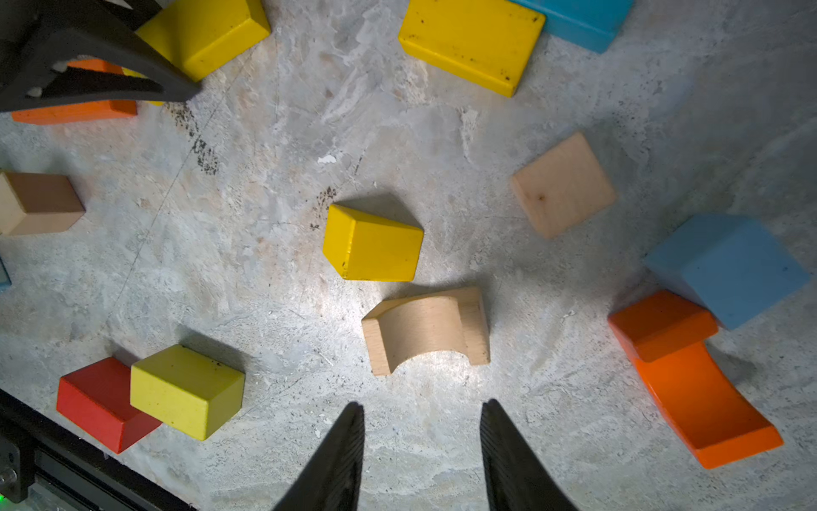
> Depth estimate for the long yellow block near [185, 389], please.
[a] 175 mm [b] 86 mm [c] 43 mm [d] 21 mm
[a]
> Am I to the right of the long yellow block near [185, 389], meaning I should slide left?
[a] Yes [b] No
[a]
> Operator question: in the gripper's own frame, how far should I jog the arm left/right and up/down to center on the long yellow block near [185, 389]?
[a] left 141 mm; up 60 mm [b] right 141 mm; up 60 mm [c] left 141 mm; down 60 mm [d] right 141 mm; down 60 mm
[c]
